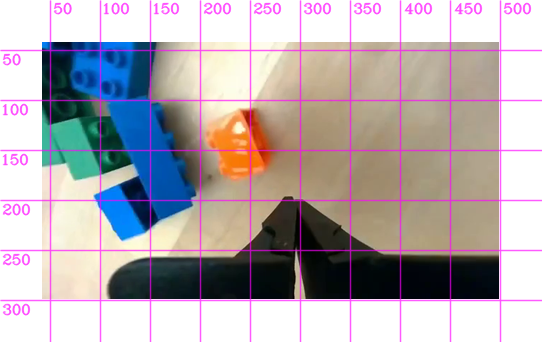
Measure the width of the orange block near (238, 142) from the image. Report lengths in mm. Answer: 30
